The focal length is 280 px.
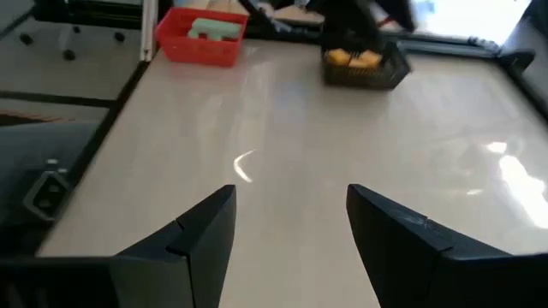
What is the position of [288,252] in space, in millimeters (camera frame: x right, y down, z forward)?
(18, 113, 307)

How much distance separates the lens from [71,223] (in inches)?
12.23

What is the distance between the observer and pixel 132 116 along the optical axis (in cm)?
42.6

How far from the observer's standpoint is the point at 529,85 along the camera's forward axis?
538mm

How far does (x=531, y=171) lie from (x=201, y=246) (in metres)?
0.532

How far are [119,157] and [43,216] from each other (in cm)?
10.6

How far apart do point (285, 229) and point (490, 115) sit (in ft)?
1.436

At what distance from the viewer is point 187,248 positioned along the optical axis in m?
0.060

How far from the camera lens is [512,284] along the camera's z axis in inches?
1.72

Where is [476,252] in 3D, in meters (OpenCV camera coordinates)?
(0.044, 0.022, 0.059)

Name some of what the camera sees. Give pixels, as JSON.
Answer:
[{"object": "red tray", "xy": [201, 36]}]

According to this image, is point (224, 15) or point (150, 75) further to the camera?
point (224, 15)

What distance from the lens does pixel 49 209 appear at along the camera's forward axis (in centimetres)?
30.6

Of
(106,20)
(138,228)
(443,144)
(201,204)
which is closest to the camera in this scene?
(201,204)

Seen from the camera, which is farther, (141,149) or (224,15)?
(224,15)

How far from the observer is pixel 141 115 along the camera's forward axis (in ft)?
1.407

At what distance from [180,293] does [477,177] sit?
464 millimetres

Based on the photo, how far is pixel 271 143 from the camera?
41.0cm
